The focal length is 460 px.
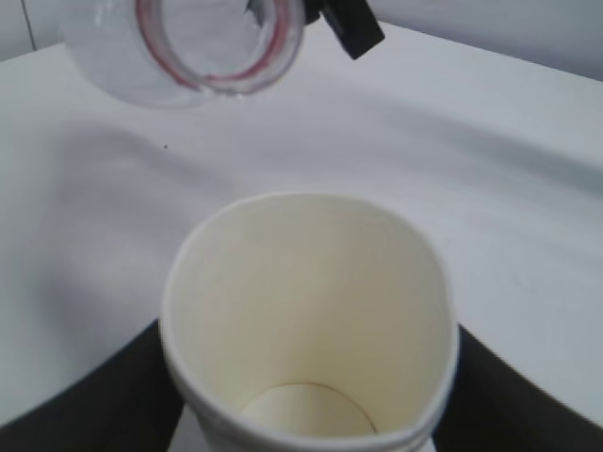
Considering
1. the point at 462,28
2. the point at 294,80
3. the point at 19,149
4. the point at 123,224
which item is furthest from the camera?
the point at 462,28

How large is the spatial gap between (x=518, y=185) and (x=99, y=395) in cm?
35.4

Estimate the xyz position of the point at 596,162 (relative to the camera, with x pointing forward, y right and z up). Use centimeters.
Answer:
(40.3, 25.4, 4.1)

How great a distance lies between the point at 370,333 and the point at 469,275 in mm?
160

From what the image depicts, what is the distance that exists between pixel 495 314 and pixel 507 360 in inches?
1.15

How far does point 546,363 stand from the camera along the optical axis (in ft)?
0.77

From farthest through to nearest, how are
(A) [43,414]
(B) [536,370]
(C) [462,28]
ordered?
(C) [462,28]
(B) [536,370]
(A) [43,414]

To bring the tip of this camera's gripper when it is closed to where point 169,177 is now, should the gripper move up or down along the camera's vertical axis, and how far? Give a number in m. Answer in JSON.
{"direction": "up", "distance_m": 0.055}

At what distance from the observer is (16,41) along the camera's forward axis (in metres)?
0.45

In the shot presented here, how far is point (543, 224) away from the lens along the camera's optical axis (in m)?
0.33

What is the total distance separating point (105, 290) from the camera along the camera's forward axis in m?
0.24

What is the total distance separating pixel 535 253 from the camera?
0.986 ft

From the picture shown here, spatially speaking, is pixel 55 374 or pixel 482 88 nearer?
pixel 55 374

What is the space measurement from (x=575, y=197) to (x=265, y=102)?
269mm

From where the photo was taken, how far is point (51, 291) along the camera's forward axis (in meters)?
0.23

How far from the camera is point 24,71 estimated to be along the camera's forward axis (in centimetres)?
42.1

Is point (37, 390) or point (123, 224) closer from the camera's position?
point (37, 390)

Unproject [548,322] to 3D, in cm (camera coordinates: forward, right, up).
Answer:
(25.5, 13.5, -6.1)

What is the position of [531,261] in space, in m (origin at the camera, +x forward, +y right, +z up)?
(0.294, 0.145, -0.032)

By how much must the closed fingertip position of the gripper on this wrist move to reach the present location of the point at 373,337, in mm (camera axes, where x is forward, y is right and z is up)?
(18, 19, -6)

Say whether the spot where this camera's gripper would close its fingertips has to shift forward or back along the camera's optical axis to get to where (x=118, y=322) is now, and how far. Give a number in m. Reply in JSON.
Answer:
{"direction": "forward", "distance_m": 0.104}

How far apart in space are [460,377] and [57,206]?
26.5 centimetres

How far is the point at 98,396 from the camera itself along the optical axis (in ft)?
0.26

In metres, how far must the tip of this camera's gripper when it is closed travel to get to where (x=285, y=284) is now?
0.02

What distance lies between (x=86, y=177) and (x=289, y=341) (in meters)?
0.22

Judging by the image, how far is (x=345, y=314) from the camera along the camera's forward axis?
0.469 ft

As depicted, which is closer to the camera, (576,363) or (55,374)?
(55,374)
